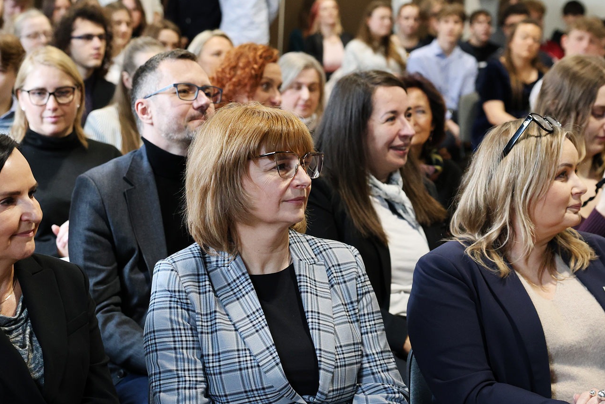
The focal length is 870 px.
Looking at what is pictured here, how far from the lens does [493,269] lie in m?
1.90

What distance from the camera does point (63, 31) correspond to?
4.51 meters

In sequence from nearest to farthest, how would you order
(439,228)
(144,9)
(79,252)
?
(79,252)
(439,228)
(144,9)

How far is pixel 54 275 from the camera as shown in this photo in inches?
68.8

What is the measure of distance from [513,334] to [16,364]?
100 centimetres

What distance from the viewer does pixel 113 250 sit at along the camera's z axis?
234cm

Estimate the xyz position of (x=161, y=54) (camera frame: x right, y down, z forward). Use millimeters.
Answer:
(-447, -468, 2780)

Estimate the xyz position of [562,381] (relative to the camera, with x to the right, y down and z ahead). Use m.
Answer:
(0.55, 0.38, 1.86)

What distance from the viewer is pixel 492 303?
6.04 ft

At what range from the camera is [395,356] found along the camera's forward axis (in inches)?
102

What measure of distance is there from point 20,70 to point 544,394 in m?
2.22

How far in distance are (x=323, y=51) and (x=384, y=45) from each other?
2.88 feet

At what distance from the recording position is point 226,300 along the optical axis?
1797mm

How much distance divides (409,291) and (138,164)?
92 centimetres

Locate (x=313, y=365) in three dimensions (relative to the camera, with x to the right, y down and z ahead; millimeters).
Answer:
(22, 338, 1798)

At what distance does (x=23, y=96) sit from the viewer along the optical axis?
307cm

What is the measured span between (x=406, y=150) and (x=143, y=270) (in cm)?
93

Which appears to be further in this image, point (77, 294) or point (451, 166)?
point (451, 166)

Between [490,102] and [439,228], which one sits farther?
[490,102]

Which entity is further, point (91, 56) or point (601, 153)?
point (91, 56)

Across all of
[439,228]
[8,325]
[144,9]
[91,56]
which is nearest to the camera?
[8,325]

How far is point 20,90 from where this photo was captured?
122 inches

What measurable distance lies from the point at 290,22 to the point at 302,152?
7.84 meters
